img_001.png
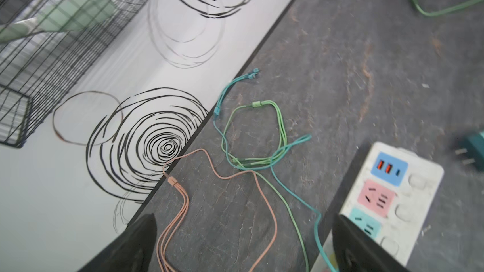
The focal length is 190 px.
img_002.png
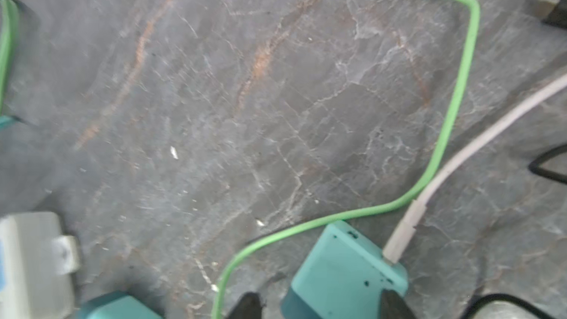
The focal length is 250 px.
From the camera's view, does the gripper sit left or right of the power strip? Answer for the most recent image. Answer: right
